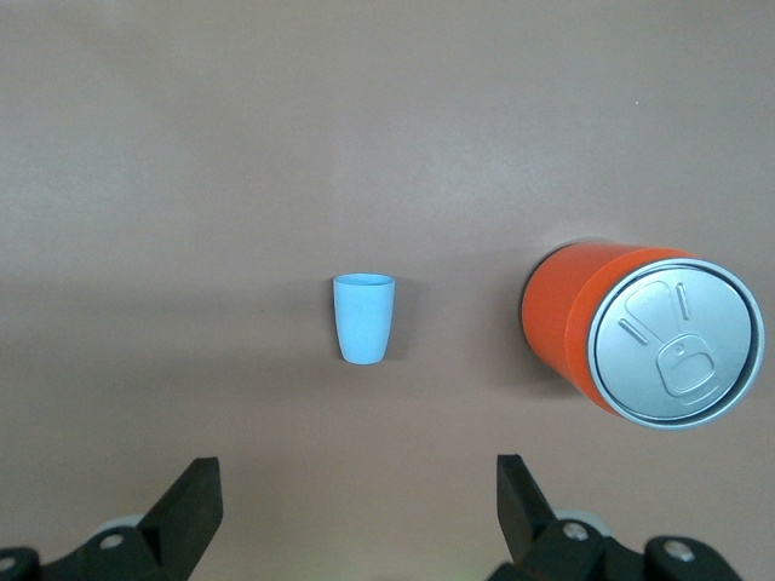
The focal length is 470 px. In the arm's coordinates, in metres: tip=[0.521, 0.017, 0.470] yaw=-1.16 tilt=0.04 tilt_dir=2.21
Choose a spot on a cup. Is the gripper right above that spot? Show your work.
Cup: at (365, 295)
Where the gripper would land: (390, 298)
Offset right in the picture: about -0.029 m
Offset up in the picture: about 0.005 m
Picture right, in the arm's axes = (cos(yaw), sin(yaw)) = (cos(-1.16), sin(-1.16)) = (0.399, -0.917)
Picture up, in the arm's axes = (-sin(yaw), cos(yaw)) = (0.917, 0.399)
Move = offset right * picture right + offset up * picture up = -0.029 * (0.399, -0.917) + 0.005 * (0.917, 0.399) = (-0.007, 0.029) m
New position = tip + move = (0.521, 0.017) + (-0.007, 0.029) = (0.514, 0.046) m
Length of the move = sqrt((-0.007)^2 + 0.029^2) = 0.030 m
Lined up (within 0.02 m)? 0.030 >= 0.02, so no
